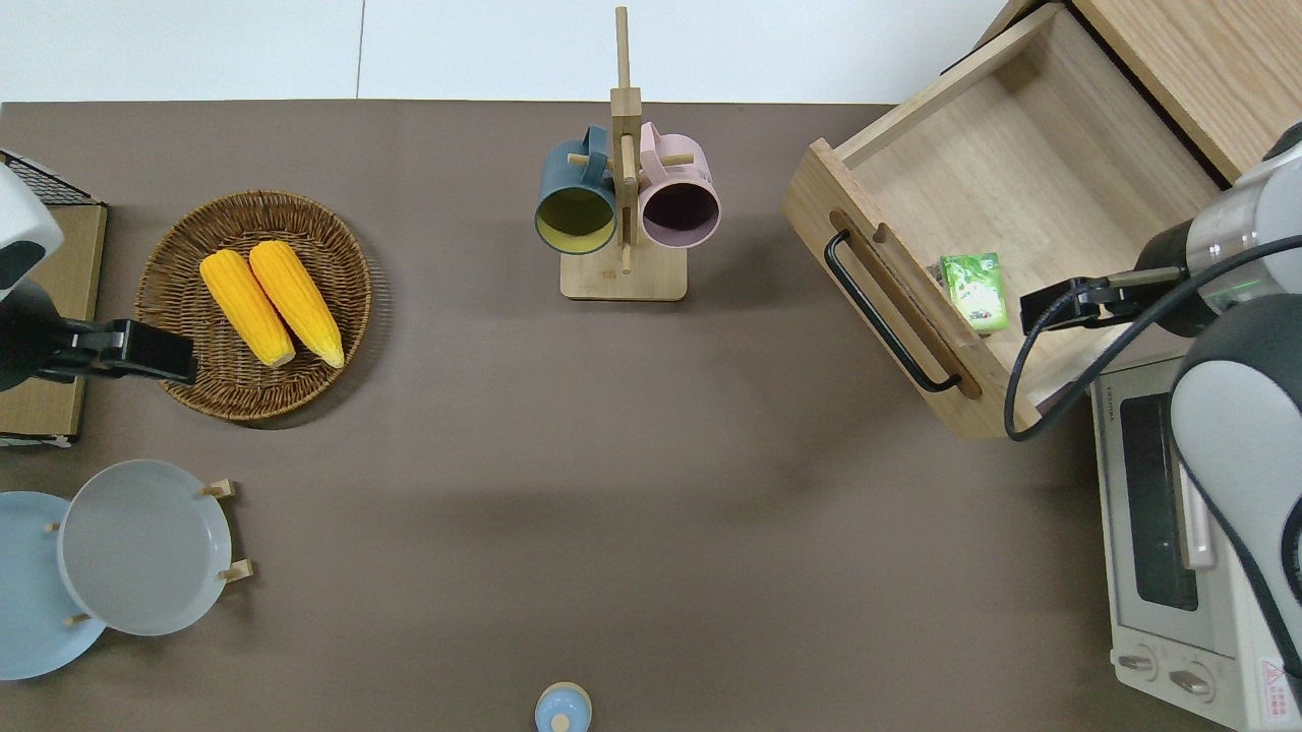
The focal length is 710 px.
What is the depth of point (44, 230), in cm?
35.4
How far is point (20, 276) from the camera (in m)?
0.361
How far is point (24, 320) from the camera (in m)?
0.394
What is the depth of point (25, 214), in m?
0.351
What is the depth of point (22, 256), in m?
0.355
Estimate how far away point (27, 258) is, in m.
0.357
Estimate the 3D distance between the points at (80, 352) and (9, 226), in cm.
10.8
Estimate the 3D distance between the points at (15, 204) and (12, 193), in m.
0.007
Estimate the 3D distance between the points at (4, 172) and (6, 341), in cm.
9.1
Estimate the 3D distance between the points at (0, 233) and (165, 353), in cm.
13.0
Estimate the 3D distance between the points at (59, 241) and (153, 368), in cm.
11.3
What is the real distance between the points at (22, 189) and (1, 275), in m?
0.045
